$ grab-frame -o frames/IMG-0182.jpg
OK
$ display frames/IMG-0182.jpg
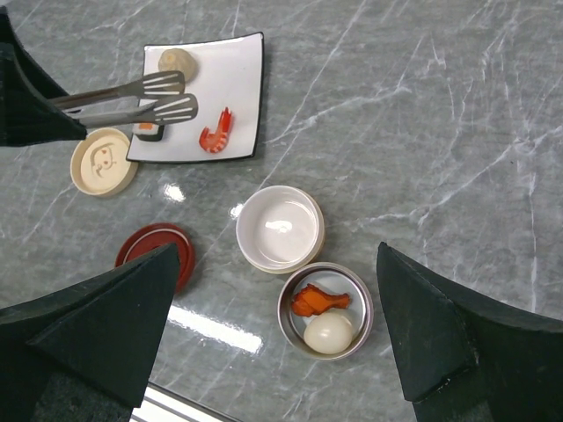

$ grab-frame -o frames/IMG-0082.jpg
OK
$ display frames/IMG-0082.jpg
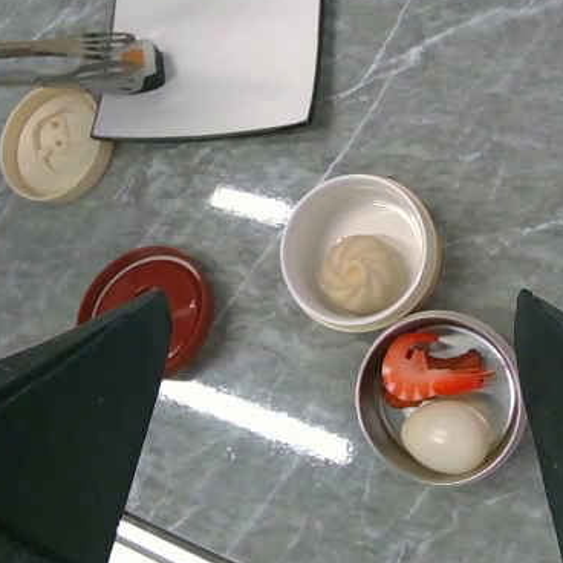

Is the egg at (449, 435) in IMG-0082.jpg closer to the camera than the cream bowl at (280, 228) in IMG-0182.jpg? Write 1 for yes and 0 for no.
1
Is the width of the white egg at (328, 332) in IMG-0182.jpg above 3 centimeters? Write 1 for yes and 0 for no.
1
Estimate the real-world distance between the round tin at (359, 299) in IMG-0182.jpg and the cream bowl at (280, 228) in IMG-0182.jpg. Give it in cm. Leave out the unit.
14.2
